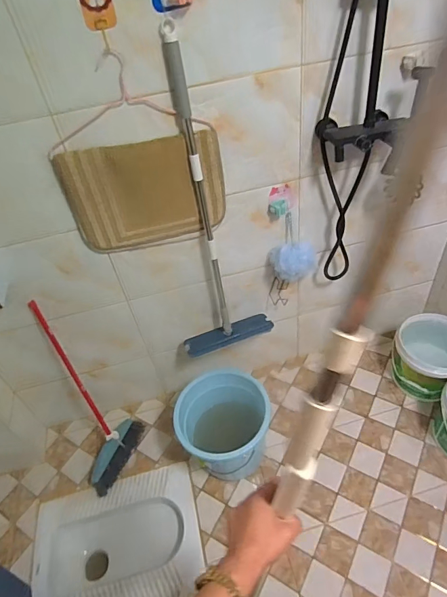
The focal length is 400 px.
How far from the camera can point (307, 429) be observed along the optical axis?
149.6 cm

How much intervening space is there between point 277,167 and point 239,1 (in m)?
0.400

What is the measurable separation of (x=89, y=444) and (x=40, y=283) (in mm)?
730

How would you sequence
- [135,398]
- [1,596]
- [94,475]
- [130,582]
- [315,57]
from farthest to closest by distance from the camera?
[135,398] > [94,475] > [130,582] > [1,596] > [315,57]

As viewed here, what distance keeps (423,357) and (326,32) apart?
3.655 feet

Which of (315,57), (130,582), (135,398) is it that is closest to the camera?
(315,57)

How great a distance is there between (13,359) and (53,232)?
1.827 feet

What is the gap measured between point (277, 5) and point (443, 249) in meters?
1.056

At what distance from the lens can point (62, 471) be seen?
5.006ft

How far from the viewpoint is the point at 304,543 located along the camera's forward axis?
125.5 centimetres

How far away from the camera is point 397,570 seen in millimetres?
1192

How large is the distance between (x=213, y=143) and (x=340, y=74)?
359 millimetres

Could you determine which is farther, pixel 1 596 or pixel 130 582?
pixel 130 582

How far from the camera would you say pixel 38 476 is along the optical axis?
150.8 centimetres

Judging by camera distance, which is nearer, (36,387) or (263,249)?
(263,249)

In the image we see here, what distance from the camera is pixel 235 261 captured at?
4.163 ft

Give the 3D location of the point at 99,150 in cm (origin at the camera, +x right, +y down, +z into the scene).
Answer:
(-29.8, -35.6, 95.8)

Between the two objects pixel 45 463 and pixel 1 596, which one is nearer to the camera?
pixel 1 596

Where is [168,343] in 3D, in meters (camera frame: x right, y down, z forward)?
(-0.206, 0.167, 1.492)

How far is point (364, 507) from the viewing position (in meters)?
1.308

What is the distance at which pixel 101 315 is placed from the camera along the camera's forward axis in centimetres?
134.2

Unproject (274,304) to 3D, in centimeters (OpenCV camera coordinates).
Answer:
(18.5, 2.2, 142.9)

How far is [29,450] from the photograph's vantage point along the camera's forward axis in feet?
5.170
